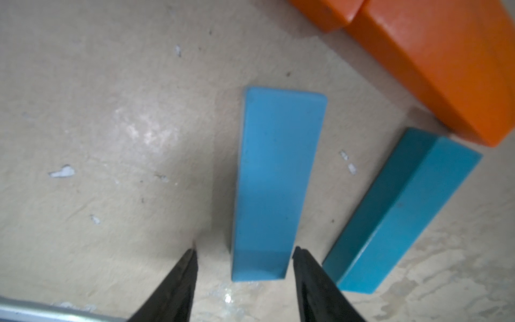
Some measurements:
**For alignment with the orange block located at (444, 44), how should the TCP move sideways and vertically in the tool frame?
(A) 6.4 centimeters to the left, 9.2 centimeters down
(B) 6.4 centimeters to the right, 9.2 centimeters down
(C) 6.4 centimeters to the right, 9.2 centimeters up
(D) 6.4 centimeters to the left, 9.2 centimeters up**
C

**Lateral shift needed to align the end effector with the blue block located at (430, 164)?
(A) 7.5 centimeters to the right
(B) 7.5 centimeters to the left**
A

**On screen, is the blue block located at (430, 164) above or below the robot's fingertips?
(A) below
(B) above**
B

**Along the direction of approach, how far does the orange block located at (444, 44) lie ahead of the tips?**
0.7 centimeters

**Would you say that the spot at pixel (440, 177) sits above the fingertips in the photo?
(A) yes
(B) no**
A

